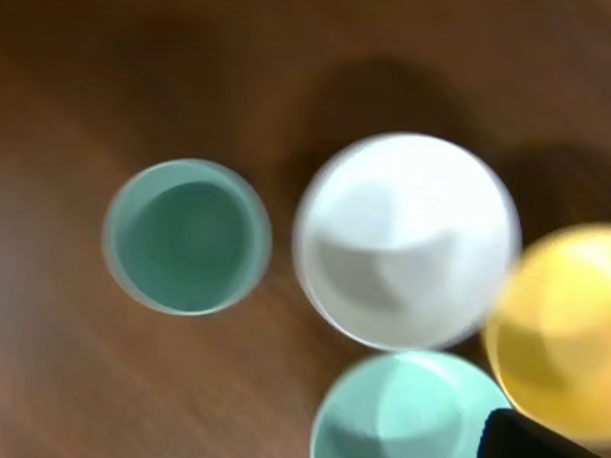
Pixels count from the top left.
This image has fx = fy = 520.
Which way should the gripper move sideways to line up with the yellow bowl at (599, 329), left or right?
A. right B. left
Answer:
A
To reach the yellow bowl at (599, 329), does the teal cup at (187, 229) need to go left or right, judging by the image?
A. left B. right
Answer:
B
Direction in the image for moving the teal cup to the yellow bowl at (599, 329)? Pick up or down.
A. up B. down
Answer:
B
